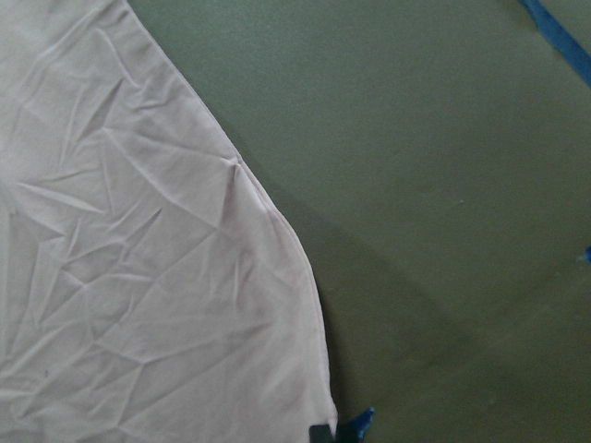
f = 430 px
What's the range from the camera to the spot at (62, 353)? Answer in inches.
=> Around 8.5 in.
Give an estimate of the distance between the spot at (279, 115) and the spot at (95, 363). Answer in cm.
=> Around 15.6 cm.
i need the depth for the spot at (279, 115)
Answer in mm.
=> Around 219 mm.
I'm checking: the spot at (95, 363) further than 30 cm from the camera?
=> No.
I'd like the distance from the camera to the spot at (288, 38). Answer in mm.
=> Around 224 mm.
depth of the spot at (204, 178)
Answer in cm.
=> Around 21.8 cm.
